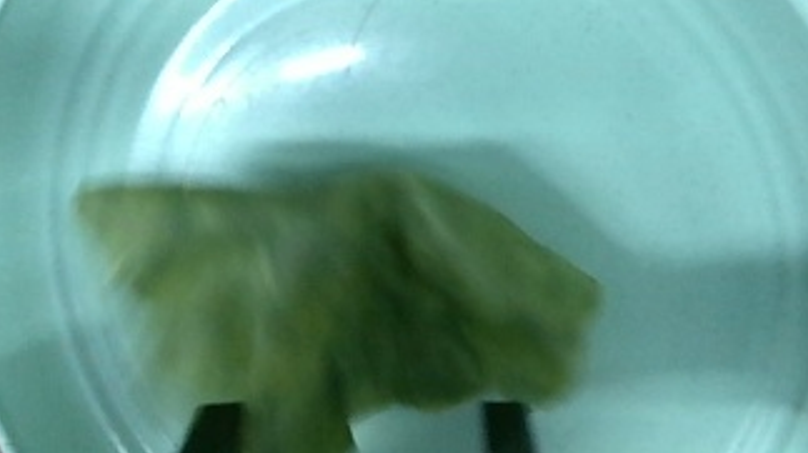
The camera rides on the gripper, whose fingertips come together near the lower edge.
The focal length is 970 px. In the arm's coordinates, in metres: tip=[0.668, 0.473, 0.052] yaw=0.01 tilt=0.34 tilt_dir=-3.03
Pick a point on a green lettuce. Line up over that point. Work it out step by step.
Green lettuce: pixel (346, 294)
Spot straight below the gripper: (406, 394)
Error right in the picture ≈ -0.010 m
Error up in the picture ≈ 0.021 m
Picture right, in the arm's axes = (cos(yaw), sin(yaw)) = (cos(0.01), sin(0.01)) = (1.000, 0.010)
Picture up, in the arm's axes = (-sin(yaw), cos(yaw)) = (-0.010, 1.000)
Move = error right × picture right + error up × picture up = -0.010 × (1.000, 0.010) + 0.021 × (-0.010, 1.000) = (-0.010, 0.021) m
New position = tip + move = (0.668, 0.473) + (-0.010, 0.021) = (0.658, 0.494) m
Length of the move = √((-0.010)² + 0.021²) = 0.023 m
Lined up to begin with (within 0.02 m)? 0.023 ≥ 0.02, so no
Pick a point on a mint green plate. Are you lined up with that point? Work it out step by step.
Mint green plate: pixel (694, 43)
Spot straight below the gripper: (406, 394)
Error right in the picture ≈ 0.050 m
Error up in the picture ≈ 0.067 m
Picture right, in the arm's axes = (cos(yaw), sin(yaw)) = (cos(0.01), sin(0.01)) = (1.000, 0.010)
Picture up, in the arm's axes = (-sin(yaw), cos(yaw)) = (-0.010, 1.000)
Move = error right × picture right + error up × picture up = 0.050 × (1.000, 0.010) + 0.067 × (-0.010, 1.000) = (0.049, 0.068) m
New position = tip + move = (0.668, 0.473) + (0.049, 0.068) = (0.717, 0.541) m
Length of the move = √(0.049² + 0.068²) = 0.084 m
Lined up (within 0.02 m)? 0.084 ≥ 0.02, so no
